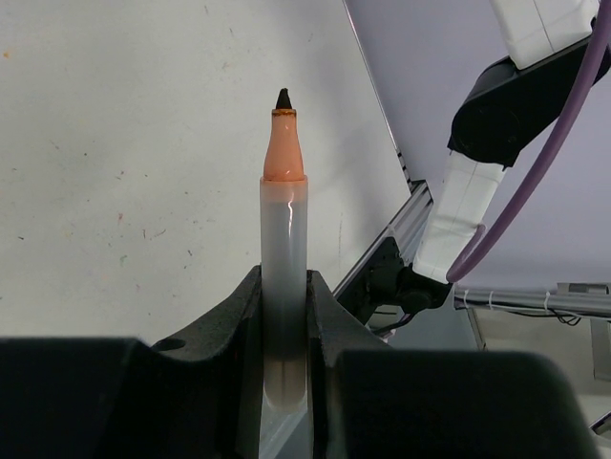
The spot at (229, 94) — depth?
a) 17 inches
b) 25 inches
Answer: a
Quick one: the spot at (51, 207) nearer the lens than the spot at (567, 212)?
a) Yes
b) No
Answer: a
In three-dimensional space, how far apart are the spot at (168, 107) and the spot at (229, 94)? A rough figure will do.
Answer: 3 inches
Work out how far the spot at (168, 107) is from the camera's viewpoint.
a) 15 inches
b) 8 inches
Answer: a
